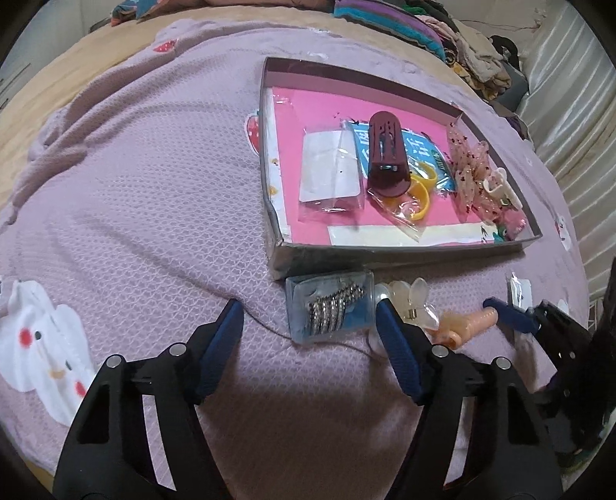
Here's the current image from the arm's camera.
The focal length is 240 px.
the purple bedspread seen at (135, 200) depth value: 0.127 m.
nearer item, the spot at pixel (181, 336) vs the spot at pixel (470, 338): The spot at pixel (181, 336).
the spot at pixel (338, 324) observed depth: 0.114 m.
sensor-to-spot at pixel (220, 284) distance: 0.118 m.
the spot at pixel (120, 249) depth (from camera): 0.109 m.
